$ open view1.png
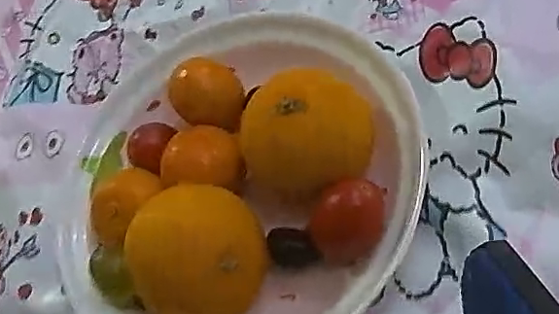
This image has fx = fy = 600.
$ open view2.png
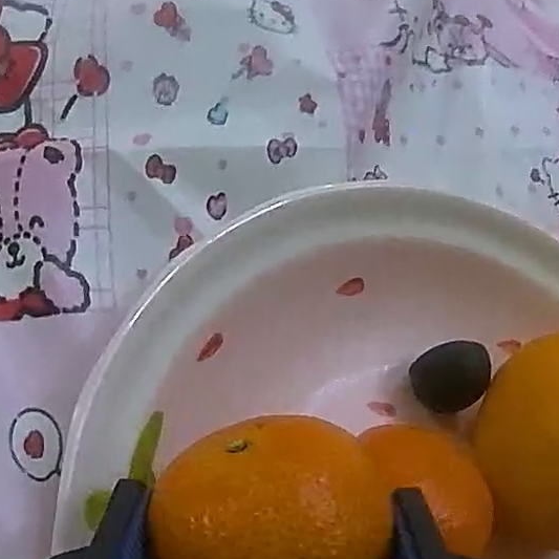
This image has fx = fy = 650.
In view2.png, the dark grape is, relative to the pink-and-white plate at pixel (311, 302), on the right.
